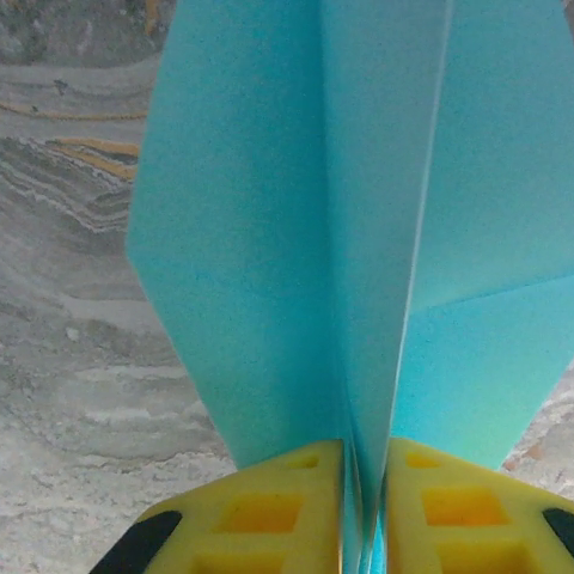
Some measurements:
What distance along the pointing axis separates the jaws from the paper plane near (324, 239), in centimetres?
1.2 centimetres from the fingertips.
